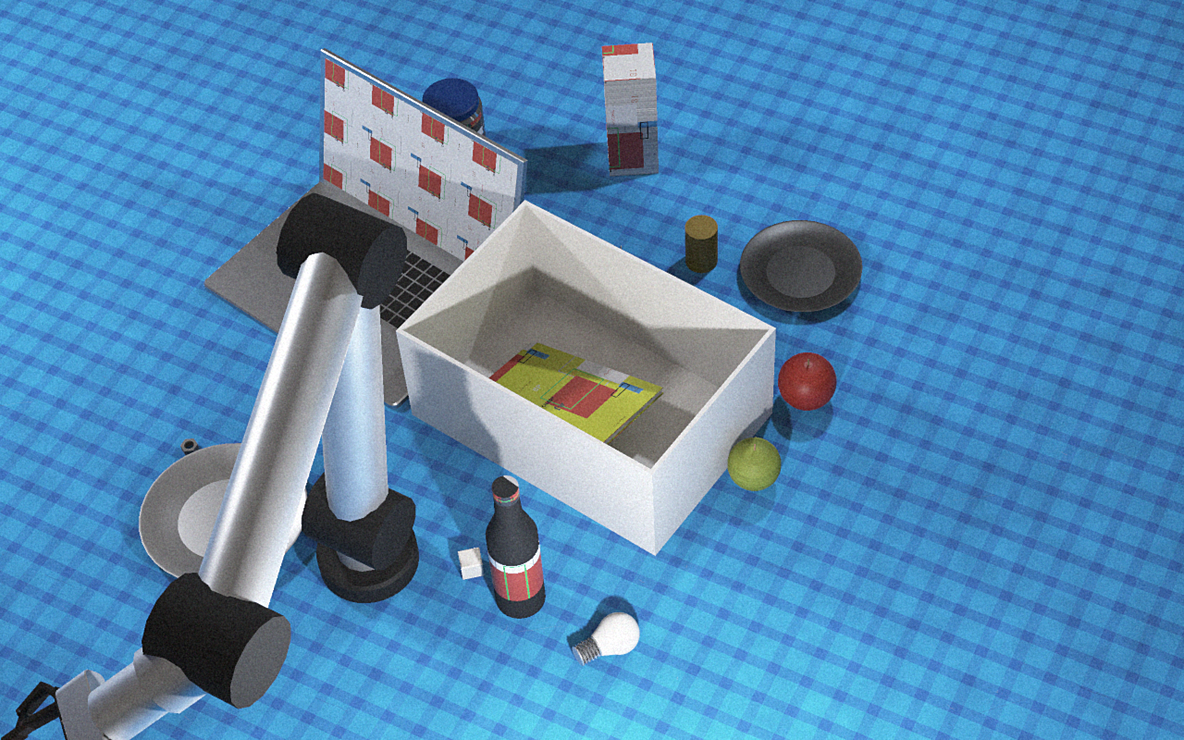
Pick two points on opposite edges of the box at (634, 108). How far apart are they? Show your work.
Actual size ~ 6.8 cm
Edge pixels: (606, 110), (656, 108)
Size in pixels = sqrt((656 - 606)**2 + (110 - 108)**2) = 50 px
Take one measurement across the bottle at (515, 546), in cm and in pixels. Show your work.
Actual size ~ 5.8 cm
Edge pixels: (488, 550), (538, 543)
Size in pixels = sqrt((538 - 488)**2 + (550 - 543)**2) = 50 px
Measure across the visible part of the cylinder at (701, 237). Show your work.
Actual size ~ 7.8 cm
Edge pixels: (701, 215), (701, 272)
Size in pixels = 272 - 215 = 57 px
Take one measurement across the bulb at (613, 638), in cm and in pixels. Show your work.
Actual size ~ 7.8 cm
Edge pixels: (584, 665), (634, 619)
Size in pixels = sqrt((634 - 584)**2 + (665 - 619)**2) = 68 px
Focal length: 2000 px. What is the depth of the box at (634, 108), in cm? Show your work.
Depth = focal length * actual size / size in pixels = 2000 * 6.8 / 50 = 272.0 cm
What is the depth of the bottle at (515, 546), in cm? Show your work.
Depth = focal length * actual size / size in pixels = 2000 * 5.8 / 50 = 232.0 cm
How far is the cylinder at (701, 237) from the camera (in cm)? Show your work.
Depth = focal length * actual size / size in pixels = 2000 * 7.8 / 57 = 273.7 cm
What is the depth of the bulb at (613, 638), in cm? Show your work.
Depth = focal length * actual size / size in pixels = 2000 * 7.8 / 68 = 229.4 cm
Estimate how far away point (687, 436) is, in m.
2.317
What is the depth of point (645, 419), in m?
2.535
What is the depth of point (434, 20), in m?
3.021
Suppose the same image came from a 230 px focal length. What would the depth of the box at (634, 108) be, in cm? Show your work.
Depth = focal length * actual size / size in pixels = 230 * 6.8 / 50 = 31.3 cm
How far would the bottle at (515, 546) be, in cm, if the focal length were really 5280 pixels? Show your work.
Depth = focal length * actual size / size in pixels = 5280 * 5.8 / 50 = 612.5 cm
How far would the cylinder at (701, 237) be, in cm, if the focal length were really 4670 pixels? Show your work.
Depth = focal length * actual size / size in pixels = 4670 * 7.8 / 57 = 639.1 cm
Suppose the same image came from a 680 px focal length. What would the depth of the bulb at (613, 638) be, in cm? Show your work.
Depth = focal length * actual size / size in pixels = 680 * 7.8 / 68 = 78.0 cm
